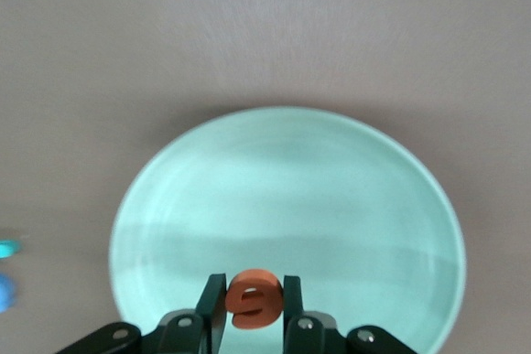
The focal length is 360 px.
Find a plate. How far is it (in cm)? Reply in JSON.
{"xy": [302, 192], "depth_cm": 20.5}
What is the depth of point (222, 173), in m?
0.202
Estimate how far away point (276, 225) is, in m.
0.211
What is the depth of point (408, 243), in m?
0.207
